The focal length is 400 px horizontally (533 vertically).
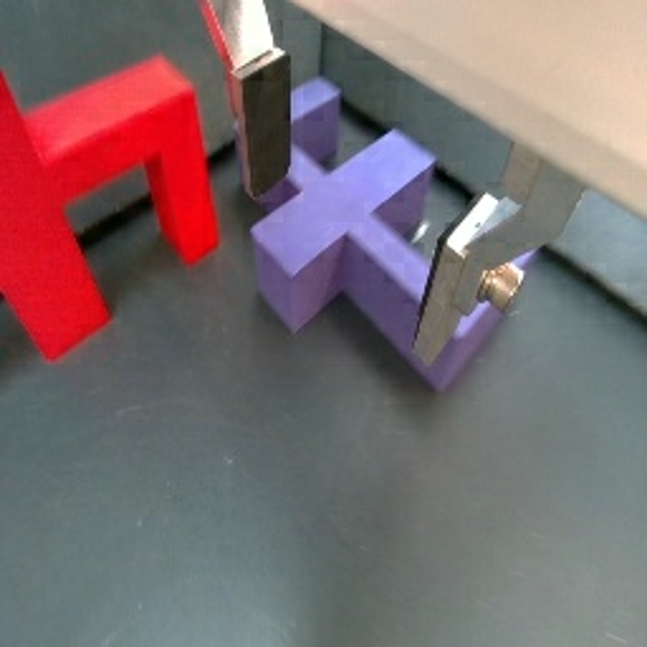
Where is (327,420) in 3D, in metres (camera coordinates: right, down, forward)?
(0.005, 0.030, 0.170)

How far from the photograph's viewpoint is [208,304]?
199 millimetres

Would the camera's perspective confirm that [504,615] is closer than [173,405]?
Yes

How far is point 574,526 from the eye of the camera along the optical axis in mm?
151

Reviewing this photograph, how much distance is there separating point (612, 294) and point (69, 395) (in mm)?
265

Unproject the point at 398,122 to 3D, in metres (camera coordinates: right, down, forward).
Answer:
(0.055, -0.102, 0.264)

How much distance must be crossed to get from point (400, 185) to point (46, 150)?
153mm

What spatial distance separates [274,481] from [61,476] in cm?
8.4

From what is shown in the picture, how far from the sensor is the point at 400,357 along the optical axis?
0.19m

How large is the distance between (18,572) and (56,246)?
0.09 metres

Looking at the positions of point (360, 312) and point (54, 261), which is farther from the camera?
point (360, 312)

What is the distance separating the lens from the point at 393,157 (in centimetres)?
21.3

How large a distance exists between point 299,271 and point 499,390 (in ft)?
0.33

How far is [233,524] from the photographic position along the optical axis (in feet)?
0.48

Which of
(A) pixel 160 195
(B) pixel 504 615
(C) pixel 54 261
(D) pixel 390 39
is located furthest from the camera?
(A) pixel 160 195

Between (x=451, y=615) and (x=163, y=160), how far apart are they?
6.96 inches

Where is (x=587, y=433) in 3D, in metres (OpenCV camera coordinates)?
(0.118, 0.035, 0.170)

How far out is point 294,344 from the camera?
0.618 ft

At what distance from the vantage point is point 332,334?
0.629ft

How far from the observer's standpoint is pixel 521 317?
20.0 cm

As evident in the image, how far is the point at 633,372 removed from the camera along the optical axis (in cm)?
18.6

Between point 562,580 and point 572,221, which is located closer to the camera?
point 562,580

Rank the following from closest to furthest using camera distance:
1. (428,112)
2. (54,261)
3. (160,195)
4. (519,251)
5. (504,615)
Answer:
1. (519,251)
2. (504,615)
3. (54,261)
4. (160,195)
5. (428,112)
